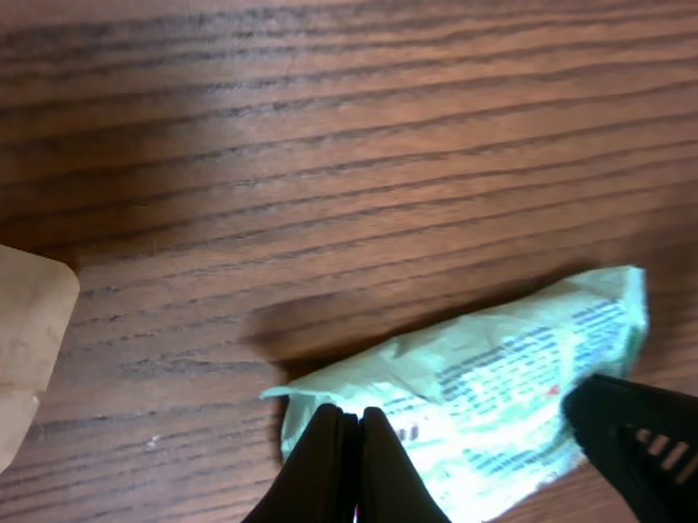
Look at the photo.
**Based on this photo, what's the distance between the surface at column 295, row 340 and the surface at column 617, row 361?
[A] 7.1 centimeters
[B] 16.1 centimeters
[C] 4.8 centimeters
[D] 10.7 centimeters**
D

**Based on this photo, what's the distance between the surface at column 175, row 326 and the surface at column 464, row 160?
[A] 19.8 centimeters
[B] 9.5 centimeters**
B

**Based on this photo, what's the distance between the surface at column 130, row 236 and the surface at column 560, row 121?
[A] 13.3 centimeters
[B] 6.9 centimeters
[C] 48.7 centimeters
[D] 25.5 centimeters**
A

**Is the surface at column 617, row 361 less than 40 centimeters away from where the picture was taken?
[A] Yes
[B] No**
A

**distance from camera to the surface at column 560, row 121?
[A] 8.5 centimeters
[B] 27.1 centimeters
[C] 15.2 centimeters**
C

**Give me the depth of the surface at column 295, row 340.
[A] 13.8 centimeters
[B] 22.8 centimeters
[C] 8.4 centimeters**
A

